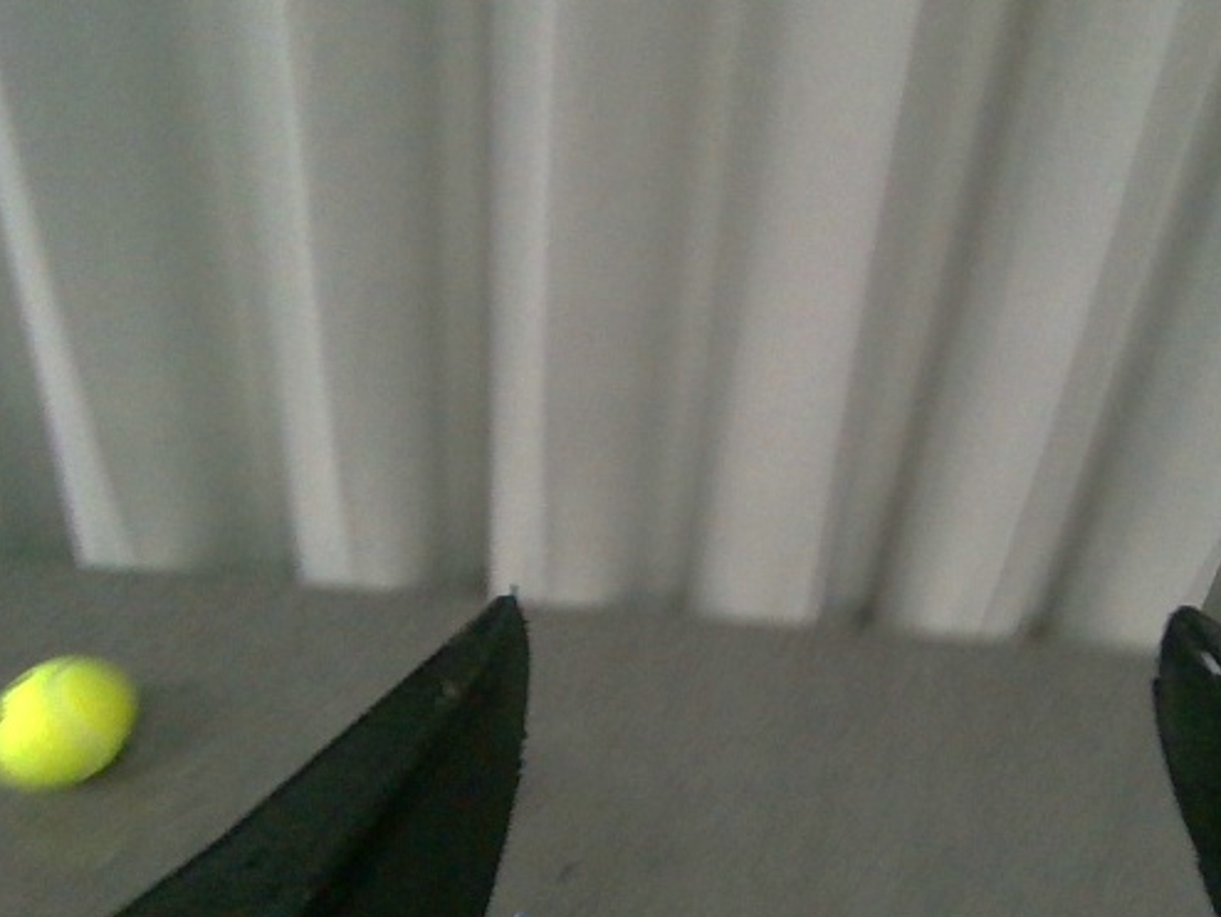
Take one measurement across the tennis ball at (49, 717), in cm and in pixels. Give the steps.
Real size ≈ 6.4 cm
Edge pixels: (14, 682), (99, 768)
Apparent size = √((99 − 14)² + (768 − 682)²) = 121 px
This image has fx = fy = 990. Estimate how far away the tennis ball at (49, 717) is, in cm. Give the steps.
Distance = focal length × real size / apparent size = 990 × 6.4 / 121 = 52.4 cm
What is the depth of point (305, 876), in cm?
6.4
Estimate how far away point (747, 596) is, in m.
0.75
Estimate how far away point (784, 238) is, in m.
0.61
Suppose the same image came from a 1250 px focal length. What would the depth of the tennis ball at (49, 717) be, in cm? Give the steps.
Distance = focal length × real size / apparent size = 1250 × 6.4 / 121 = 66.1 cm
